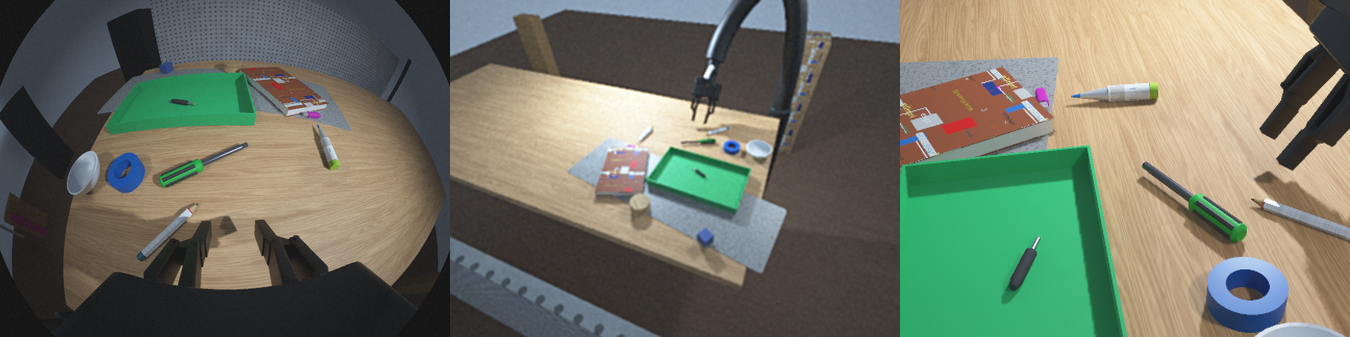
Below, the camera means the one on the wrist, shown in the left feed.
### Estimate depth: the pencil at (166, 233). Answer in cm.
14.6 centimetres

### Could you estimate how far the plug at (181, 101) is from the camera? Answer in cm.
26.5 centimetres

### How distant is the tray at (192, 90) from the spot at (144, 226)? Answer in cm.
29.4 centimetres

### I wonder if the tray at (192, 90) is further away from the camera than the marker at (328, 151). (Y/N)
Y

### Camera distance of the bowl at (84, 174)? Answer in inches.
7.4 inches

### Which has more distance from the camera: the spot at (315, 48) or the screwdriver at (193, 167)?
the spot at (315, 48)

